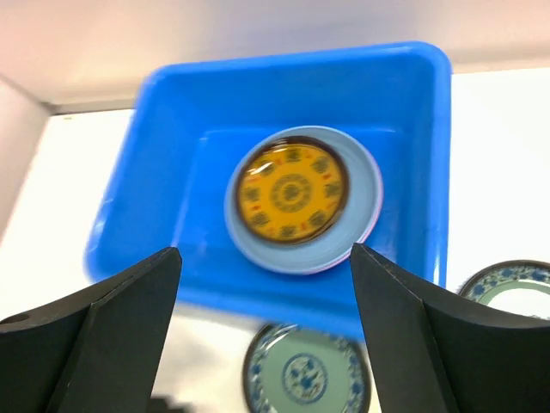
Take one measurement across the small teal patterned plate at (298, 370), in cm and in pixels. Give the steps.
True span ≈ 14.4 cm
Opposite edges: (244, 369), (366, 369)
Span in the image = 366 - 244 = 122 px
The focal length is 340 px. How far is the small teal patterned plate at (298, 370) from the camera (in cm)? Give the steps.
Depth = focal length * true span / span in the image = 340 * 14.4 / 122 = 40.1 cm
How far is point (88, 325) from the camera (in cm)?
7.8
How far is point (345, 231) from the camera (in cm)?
39.9
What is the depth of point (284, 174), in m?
0.454
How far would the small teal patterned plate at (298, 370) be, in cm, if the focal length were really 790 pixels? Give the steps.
Depth = focal length * true span / span in the image = 790 * 14.4 / 122 = 93.2 cm
